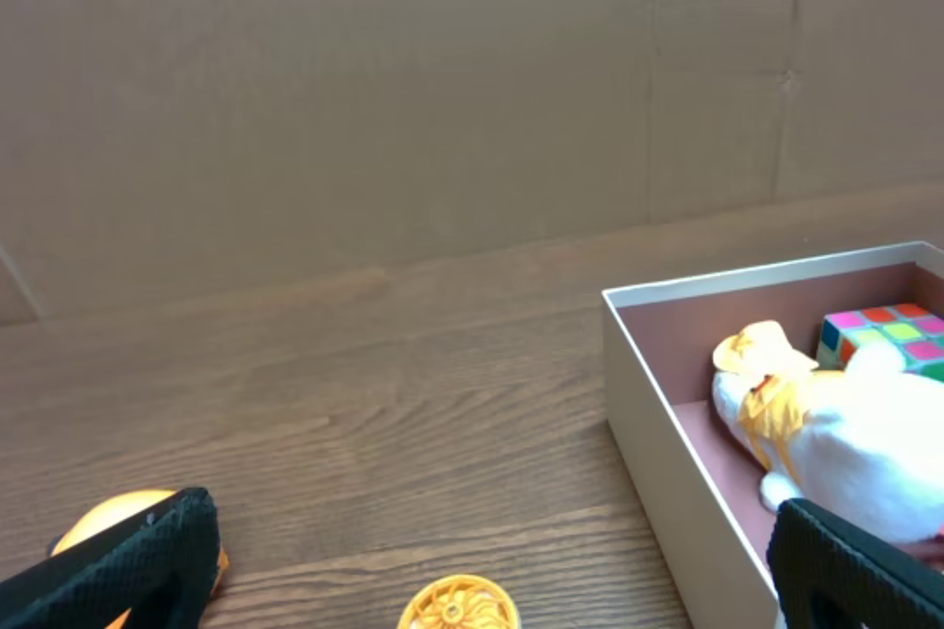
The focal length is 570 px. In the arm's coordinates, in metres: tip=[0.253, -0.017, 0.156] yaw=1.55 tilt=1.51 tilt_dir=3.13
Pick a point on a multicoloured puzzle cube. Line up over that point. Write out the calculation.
Multicoloured puzzle cube: at (906, 338)
Where the gripper would land: below the image
Offset right in the image ≈ 0.207 m
Offset up in the image ≈ 0.188 m
Image right, in the arm's axes = (cos(yaw), sin(yaw)) = (cos(1.55), sin(1.55)) = (0.021, 1.000)
Image up, in the arm's axes = (-sin(yaw), cos(yaw)) = (-1.000, 0.021)
Move = offset right × image right + offset up × image up = 0.207 × (0.021, 1.000) + 0.188 × (-1.000, 0.021) = (-0.184, 0.211) m
Goal = tip + move = (0.253, -0.017) + (-0.184, 0.211) = (0.069, 0.194) m
Distance to move = √((-0.184)² + 0.211²) = 0.280 m
Lined up before moving (within 0.02 m)? 0.280 ≥ 0.02, so no
